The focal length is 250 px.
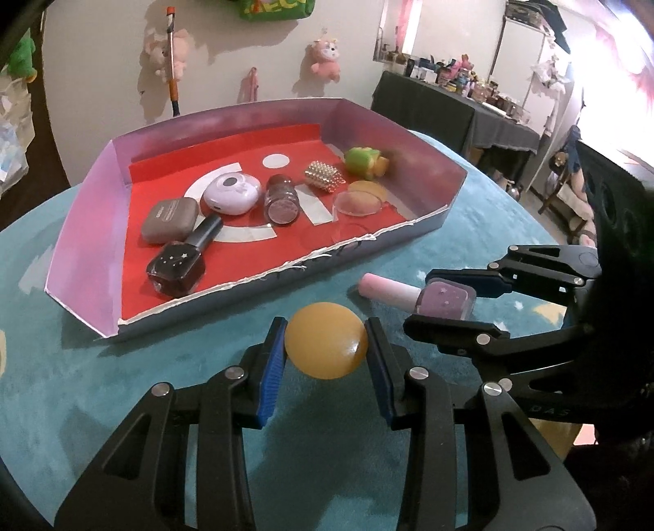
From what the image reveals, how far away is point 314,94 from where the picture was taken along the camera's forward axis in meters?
1.151

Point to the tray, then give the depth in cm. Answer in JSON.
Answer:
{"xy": [286, 272], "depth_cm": 14.1}

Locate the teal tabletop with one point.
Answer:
[123,388]

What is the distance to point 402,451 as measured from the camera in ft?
0.353

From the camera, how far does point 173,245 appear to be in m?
0.154

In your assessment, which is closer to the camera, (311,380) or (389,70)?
(311,380)

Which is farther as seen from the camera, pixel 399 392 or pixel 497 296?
pixel 497 296

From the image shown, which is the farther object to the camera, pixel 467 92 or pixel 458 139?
pixel 467 92

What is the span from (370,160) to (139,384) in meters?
0.285

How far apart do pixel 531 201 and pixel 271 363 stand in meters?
3.093

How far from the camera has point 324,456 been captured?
0.343 ft

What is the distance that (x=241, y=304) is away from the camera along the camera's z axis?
0.159 m

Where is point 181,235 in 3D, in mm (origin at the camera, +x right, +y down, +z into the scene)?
(-115, -20, 179)

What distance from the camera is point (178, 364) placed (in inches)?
4.94

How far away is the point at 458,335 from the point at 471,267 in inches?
4.81

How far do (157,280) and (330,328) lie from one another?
11.6 cm

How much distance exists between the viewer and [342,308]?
119 mm

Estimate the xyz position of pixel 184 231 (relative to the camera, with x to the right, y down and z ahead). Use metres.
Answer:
(-0.113, -0.024, 0.179)

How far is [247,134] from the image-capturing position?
27.3 centimetres
